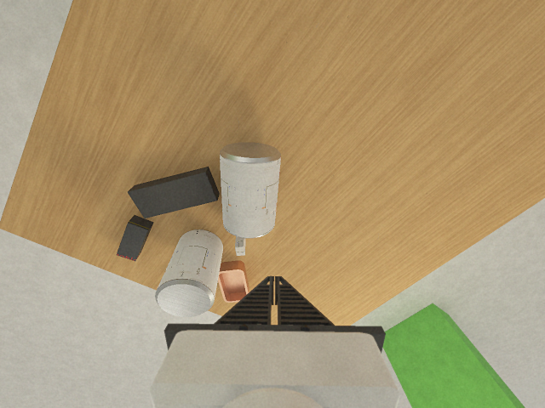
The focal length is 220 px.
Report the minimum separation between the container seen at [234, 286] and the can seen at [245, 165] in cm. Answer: 11
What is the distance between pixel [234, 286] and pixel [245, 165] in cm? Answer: 28
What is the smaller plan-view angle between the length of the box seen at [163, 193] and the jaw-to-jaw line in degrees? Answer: 13
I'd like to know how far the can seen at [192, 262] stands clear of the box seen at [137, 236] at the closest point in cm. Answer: 5
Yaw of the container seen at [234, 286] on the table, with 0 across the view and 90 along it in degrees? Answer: 85
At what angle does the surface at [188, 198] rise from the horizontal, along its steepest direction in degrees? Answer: 0
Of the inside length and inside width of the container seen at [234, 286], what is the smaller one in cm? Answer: 4
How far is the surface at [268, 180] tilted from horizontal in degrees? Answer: 36
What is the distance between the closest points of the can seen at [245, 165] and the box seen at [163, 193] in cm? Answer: 1
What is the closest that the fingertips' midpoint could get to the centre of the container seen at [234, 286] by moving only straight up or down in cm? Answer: 20
